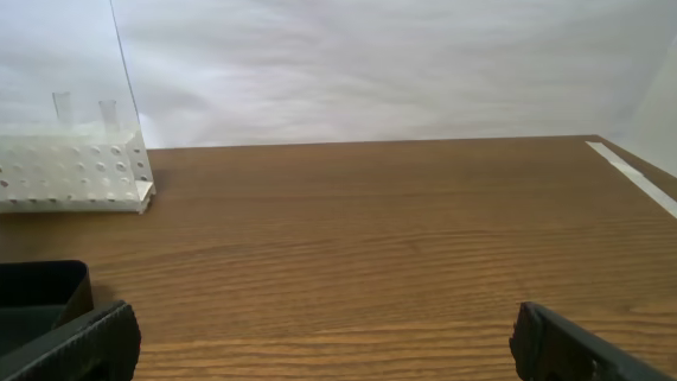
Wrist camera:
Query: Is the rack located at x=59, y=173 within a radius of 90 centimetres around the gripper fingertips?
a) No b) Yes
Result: b
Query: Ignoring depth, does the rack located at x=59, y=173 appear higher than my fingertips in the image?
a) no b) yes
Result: b
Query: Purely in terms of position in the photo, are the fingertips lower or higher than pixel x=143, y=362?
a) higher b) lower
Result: a
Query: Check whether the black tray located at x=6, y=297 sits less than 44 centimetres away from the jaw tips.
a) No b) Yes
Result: b
